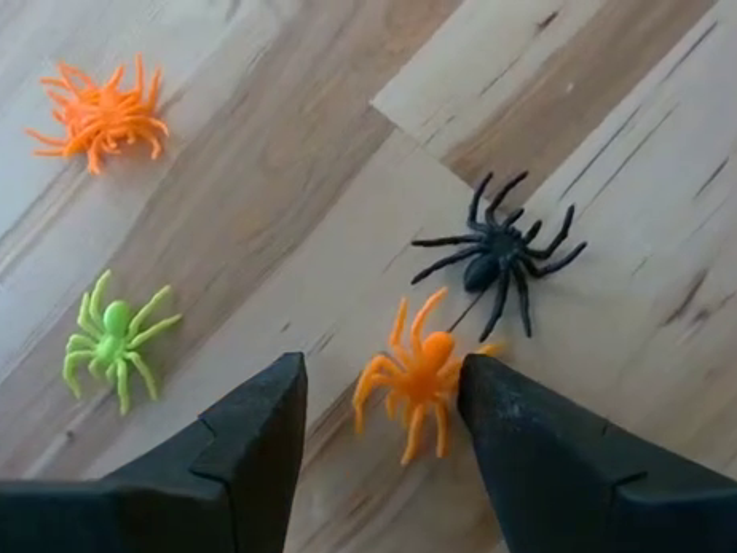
[request] Reading the photo left to right like a line of English text, do you come to the black spider @ (508, 255) after or before the photo's centre?
[reply] After
[request] After the wrist spins the camera half a turn around its viewing axis, where would the green spider @ (107, 348) be relative to the orange spider @ (421, 373): left or right?
[reply] Right
[request] To widen the gap between the green spider @ (107, 348) and the black spider @ (508, 255) by nudging only the black spider @ (508, 255), which side of the black spider @ (508, 255) do you touch, left or right, in the camera's view?
[reply] Left
